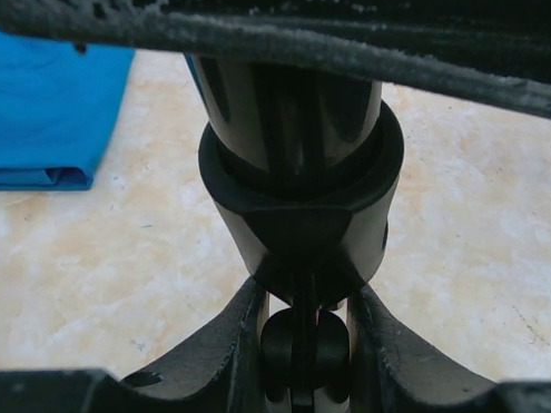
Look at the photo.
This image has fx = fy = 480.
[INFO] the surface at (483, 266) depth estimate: 32.8 centimetres.
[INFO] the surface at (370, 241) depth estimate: 10.1 centimetres.
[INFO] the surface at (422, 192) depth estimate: 37.5 centimetres.
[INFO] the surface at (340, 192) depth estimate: 8.6 centimetres.
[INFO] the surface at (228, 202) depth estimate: 9.0 centimetres.
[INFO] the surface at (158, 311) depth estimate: 30.2 centimetres.
